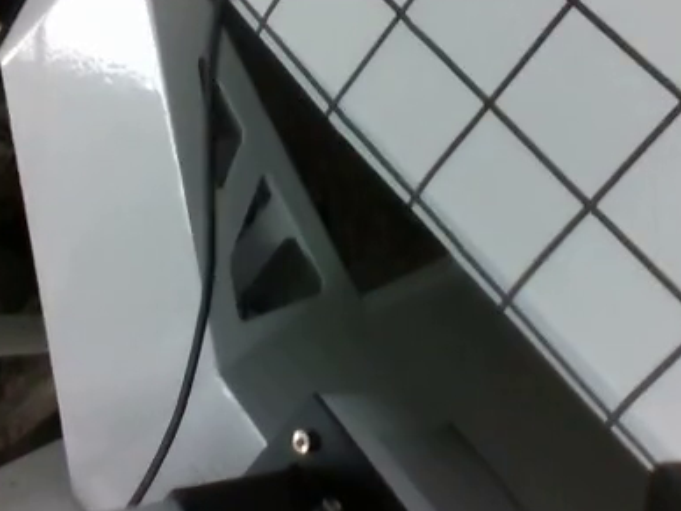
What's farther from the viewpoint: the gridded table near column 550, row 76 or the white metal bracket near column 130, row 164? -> the white metal bracket
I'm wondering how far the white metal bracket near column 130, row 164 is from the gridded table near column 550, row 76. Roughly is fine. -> 221 mm
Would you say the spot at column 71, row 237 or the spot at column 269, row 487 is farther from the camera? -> the spot at column 71, row 237
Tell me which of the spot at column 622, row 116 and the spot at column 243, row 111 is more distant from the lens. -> the spot at column 243, row 111
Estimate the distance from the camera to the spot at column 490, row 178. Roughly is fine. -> 349 mm
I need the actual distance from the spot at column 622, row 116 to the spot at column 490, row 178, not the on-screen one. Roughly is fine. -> 47 mm
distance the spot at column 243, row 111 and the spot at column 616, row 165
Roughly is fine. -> 234 mm
